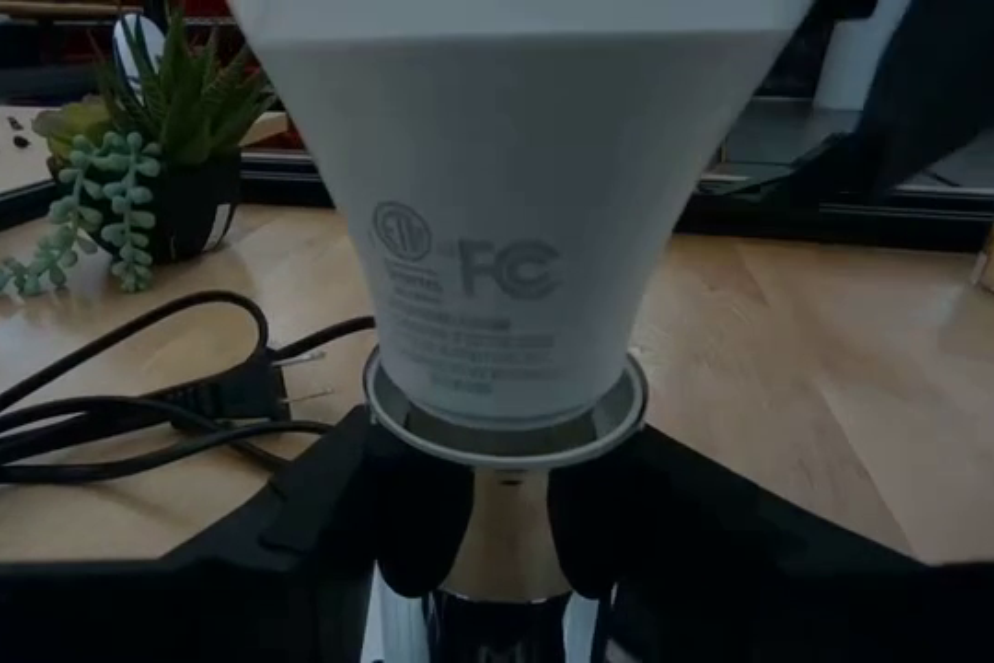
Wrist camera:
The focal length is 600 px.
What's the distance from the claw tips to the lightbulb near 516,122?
7.0 cm
